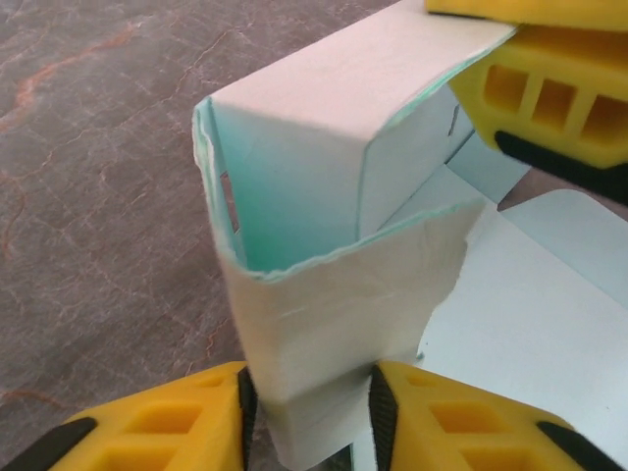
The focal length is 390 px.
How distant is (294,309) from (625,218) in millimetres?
251

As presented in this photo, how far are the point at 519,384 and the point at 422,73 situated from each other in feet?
0.486

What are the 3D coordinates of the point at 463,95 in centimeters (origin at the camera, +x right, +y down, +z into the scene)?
(4.0, -3.6, 9.9)

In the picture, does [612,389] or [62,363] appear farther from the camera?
[612,389]

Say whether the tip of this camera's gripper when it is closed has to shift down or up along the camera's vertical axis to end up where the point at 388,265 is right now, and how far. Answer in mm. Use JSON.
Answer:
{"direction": "up", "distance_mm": 29}

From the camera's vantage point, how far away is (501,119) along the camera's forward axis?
9.5cm

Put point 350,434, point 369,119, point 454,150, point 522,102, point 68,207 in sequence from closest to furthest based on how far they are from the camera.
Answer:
1. point 369,119
2. point 522,102
3. point 350,434
4. point 68,207
5. point 454,150

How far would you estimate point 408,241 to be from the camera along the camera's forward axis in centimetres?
6.9

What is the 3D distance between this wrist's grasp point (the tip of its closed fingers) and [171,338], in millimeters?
72

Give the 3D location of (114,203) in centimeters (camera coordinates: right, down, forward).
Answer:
(-8.4, -1.4, 16.6)

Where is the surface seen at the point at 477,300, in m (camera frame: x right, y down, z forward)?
(0.079, 0.030, 0.180)

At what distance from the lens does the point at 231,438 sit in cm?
7.4

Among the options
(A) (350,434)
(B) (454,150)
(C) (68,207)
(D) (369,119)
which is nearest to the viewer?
(D) (369,119)

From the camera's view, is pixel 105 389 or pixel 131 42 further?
pixel 131 42

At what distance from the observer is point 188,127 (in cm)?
19.7

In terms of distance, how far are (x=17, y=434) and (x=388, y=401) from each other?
117 millimetres

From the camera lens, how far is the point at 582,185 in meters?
0.089

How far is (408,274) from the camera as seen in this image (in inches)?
2.99

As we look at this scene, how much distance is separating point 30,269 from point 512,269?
0.701 feet

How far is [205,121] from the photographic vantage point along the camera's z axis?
75 millimetres

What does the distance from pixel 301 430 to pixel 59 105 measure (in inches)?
7.42

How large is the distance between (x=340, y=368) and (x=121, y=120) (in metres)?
0.169

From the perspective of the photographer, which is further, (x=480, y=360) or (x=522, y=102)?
(x=480, y=360)

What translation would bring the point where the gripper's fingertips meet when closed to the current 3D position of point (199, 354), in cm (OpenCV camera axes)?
(-4.2, 0.9, 4.9)

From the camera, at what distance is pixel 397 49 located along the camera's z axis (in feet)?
0.258

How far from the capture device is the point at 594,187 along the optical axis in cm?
8.7

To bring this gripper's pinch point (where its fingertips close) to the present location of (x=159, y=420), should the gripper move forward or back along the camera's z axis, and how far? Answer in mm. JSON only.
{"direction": "back", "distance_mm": 22}
